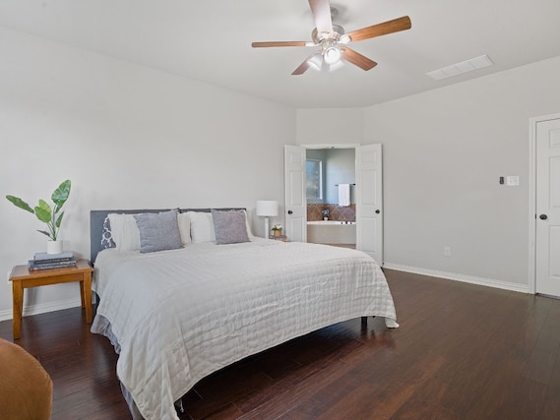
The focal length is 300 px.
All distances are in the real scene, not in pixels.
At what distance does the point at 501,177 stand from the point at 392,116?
1837 mm

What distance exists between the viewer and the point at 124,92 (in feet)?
11.4

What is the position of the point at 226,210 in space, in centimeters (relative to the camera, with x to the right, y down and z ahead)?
(-78, 0, 436)

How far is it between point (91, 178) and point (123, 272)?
1.69m

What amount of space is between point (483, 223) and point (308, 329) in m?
3.31

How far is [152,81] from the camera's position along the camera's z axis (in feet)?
12.0

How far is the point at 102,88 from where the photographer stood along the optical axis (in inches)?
130

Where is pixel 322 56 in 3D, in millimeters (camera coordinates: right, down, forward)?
(390, -1433, 2830)

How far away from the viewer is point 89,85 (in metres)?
3.22

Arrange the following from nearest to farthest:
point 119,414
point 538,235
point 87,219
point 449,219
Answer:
point 119,414, point 87,219, point 538,235, point 449,219

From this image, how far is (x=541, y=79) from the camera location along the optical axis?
3711 mm

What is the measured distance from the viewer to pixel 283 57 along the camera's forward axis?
344 cm

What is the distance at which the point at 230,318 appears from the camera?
176cm

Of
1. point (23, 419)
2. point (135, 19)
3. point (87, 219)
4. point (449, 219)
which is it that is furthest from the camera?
point (449, 219)

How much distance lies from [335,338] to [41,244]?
9.90 feet

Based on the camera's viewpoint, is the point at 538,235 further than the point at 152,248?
Yes

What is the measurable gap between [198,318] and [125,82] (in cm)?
311

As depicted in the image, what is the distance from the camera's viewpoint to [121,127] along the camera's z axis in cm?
345

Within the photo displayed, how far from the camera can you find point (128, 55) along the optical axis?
3.34m

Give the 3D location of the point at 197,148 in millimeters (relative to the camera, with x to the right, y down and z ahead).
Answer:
(-1145, -854, 4104)

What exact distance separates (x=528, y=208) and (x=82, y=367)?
16.1 ft

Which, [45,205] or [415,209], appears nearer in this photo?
[45,205]

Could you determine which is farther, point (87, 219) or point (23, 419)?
point (87, 219)
